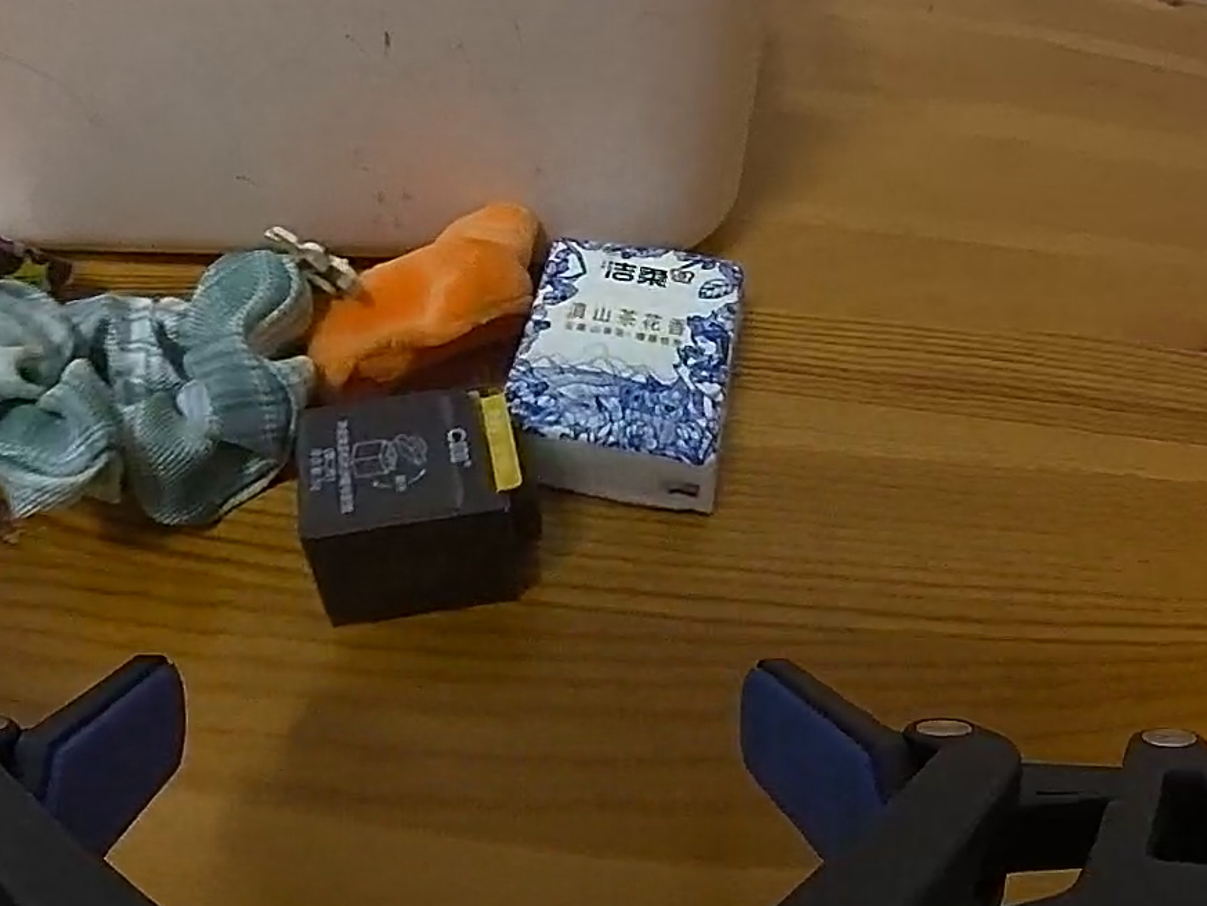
Where along the depth axis is the orange toy at (463, 291), counting from the camera in centimetres? Reply in plain English.
Answer:
I'd say 22.1 cm.
To grasp the small black box at (416, 515), what opening width is needed in centimetres? Reply in plain English.
Answer:
Around 4.2 cm across.
How far off is the green cloth at (172, 408) from whoever took this picture in centimetres? Reply in plain English.
Answer:
Maybe 20.6 cm.
